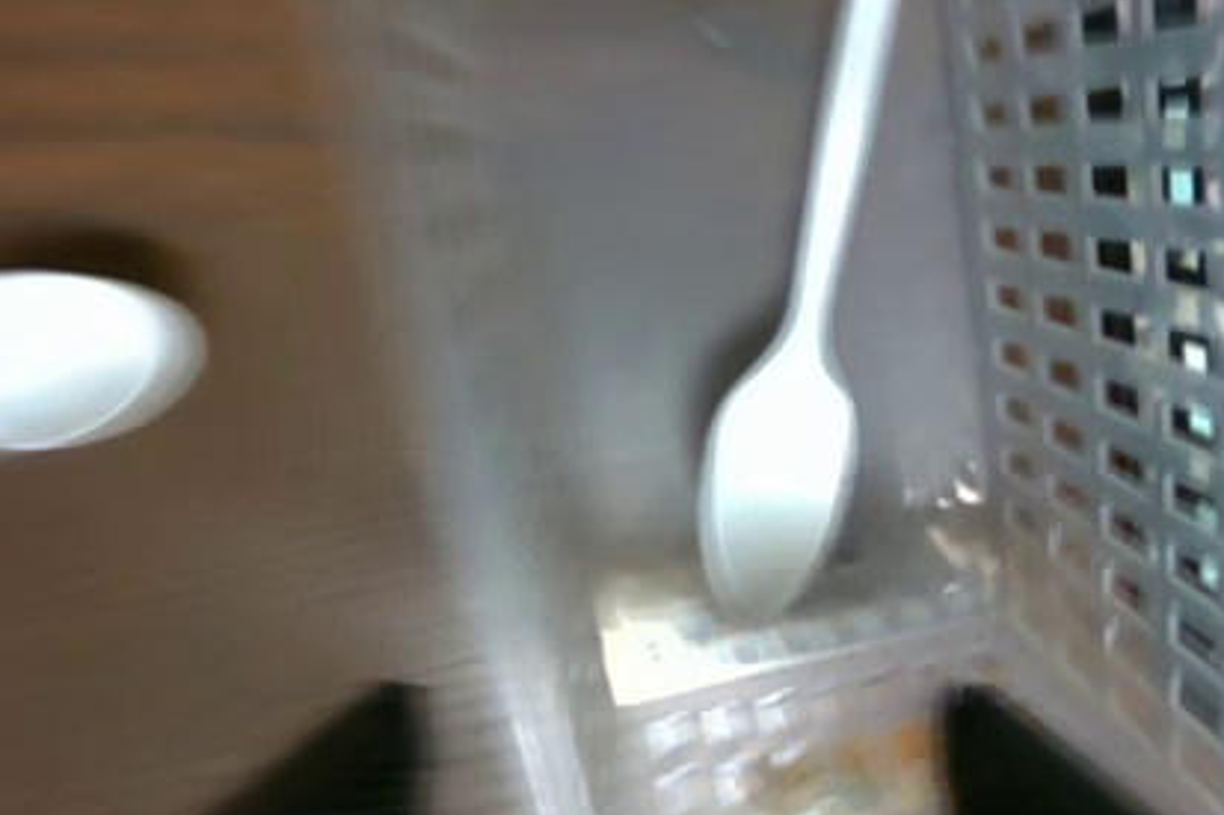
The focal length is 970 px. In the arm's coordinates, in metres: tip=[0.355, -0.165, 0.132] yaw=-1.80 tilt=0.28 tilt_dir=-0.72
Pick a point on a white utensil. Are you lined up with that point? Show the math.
White utensil: at (22, 360)
Going straight down, the gripper lands at: (586, 416)
Gap right in the image ≈ -0.120 m
Gap up in the image ≈ 0.017 m
Image right, in the arm's axes = (cos(yaw), sin(yaw)) = (cos(-1.80), sin(-1.80)) = (-0.227, -0.974)
Image up, in the arm's axes = (-sin(yaw), cos(yaw)) = (0.974, -0.227)
Move = gap right × image right + gap up × image up = -0.120 × (-0.227, -0.974) + 0.017 × (0.974, -0.227) = (0.044, 0.113) m
Target = tip + move = (0.355, -0.165) + (0.044, 0.113) = (0.399, -0.052) m
Length of the move = √(0.044² + 0.113²) = 0.121 m
Lined up (within 0.02 m)? 0.121 ≥ 0.02, so no
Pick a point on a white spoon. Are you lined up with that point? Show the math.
White spoon: at (777, 454)
Going straight down, the gripper lands at: (586, 416)
Gap right in the image ≈ 0.047 m
Gap up in the image ≈ -0.011 m
Image right, in the arm's axes = (cos(yaw), sin(yaw)) = (cos(-1.80), sin(-1.80)) = (-0.227, -0.974)
Image up, in the arm's axes = (-sin(yaw), cos(yaw)) = (0.974, -0.227)
Move = gap right × image right + gap up × image up = 0.047 × (-0.227, -0.974) + (-0.011) × (0.974, -0.227) = (-0.021, -0.043) m
Target = tip + move = (0.355, -0.165) + (-0.021, -0.043) = (0.334, -0.208) m
Length of the move = √((-0.021)² + (-0.043)²) = 0.048 m
Lined up (within 0.02 m)? 0.048 ≥ 0.02, so no
